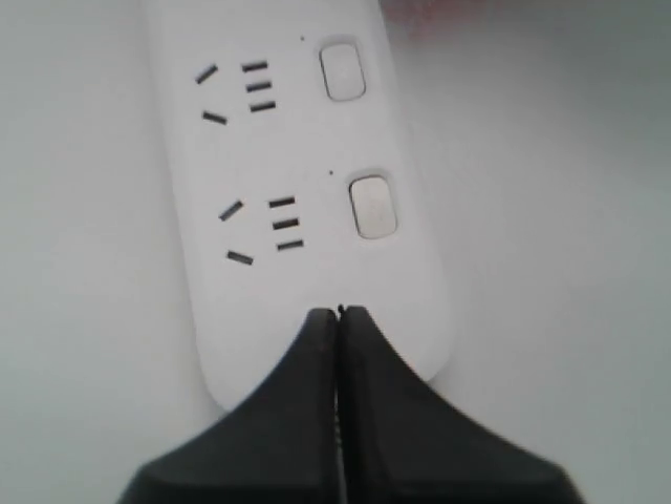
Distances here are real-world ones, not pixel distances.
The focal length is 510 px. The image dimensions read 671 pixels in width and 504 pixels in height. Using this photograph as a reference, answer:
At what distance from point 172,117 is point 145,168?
0.083 ft

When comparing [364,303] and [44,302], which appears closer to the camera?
[364,303]

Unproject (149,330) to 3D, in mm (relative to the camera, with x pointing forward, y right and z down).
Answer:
(162, -57, 32)

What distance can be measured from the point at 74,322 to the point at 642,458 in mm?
177

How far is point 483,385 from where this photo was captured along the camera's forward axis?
15.8 cm

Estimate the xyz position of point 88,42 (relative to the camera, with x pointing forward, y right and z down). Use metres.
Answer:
(0.176, -0.083, -0.063)

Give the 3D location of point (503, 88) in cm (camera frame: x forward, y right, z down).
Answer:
(17.2, 5.7, -4.6)

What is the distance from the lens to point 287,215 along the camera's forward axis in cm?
14.4

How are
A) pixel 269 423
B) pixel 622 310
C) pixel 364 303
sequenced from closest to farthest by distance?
pixel 269 423 → pixel 364 303 → pixel 622 310

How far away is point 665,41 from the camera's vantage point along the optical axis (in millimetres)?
174

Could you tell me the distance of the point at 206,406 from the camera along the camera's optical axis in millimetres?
158

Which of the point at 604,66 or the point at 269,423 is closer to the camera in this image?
the point at 269,423

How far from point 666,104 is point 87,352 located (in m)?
0.20

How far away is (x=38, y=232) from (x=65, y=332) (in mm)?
33

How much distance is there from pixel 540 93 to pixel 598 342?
82 millimetres

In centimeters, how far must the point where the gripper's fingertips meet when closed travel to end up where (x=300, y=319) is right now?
2.1

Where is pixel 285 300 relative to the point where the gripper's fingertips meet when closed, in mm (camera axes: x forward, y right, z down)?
(19, -14, -13)

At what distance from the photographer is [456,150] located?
16.9 centimetres

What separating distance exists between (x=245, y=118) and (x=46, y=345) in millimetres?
94

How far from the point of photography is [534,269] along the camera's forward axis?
0.537 feet

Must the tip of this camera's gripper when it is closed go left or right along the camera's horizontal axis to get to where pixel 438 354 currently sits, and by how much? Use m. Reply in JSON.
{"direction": "right", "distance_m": 0.026}

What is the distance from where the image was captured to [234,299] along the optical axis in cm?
13.9

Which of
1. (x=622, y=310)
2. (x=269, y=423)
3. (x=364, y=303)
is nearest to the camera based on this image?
(x=269, y=423)

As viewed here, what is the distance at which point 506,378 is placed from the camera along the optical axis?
15.9cm

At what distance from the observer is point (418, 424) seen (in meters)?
0.07

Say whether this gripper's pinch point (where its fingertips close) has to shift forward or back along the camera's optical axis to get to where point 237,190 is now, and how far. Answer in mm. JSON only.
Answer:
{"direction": "forward", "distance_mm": 27}
